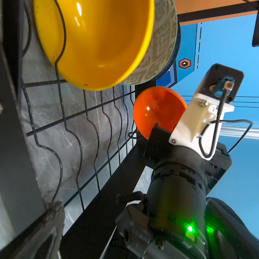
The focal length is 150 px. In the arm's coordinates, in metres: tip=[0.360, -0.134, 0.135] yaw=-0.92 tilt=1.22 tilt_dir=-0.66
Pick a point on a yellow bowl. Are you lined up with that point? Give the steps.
Yellow bowl: pixel (99, 42)
Where the gripper would land if it went straight down: (11, 174)
Error right in the picture ≈ 0.057 m
Error up in the picture ≈ 0.113 m
Picture right, in the arm's axes = (cos(yaw), sin(yaw)) = (cos(-0.92), sin(-0.92)) = (0.606, -0.796)
Picture up, in the arm's axes = (-sin(yaw), cos(yaw)) = (0.796, 0.606)
Move = error right × picture right + error up × picture up = 0.057 × (0.606, -0.796) + 0.113 × (0.796, 0.606) = (0.124, 0.023) m
Target = tip + move = (0.360, -0.134) + (0.124, 0.023) = (0.484, -0.111) m
Length of the move = √(0.124² + 0.023²) = 0.126 m
Lined up (within 0.02 m)? 0.126 ≥ 0.02, so no
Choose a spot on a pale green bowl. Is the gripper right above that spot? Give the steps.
Pale green bowl: pixel (159, 44)
Where the gripper would land if it went straight down: (11, 174)
Error right in the picture ≈ 0.129 m
Error up in the picture ≈ 0.126 m
Picture right, in the arm's axes = (cos(yaw), sin(yaw)) = (cos(-0.92), sin(-0.92)) = (0.606, -0.796)
Picture up, in the arm's axes = (-sin(yaw), cos(yaw)) = (0.796, 0.606)
Move = error right × picture right + error up × picture up = 0.129 × (0.606, -0.796) + 0.126 × (0.796, 0.606) = (0.178, -0.026) m
Target = tip + move = (0.360, -0.134) + (0.178, -0.026) = (0.538, -0.160) m
Length of the move = √(0.178² + (-0.026)²) = 0.180 m
Lined up (within 0.02 m)? 0.180 ≥ 0.02, so no
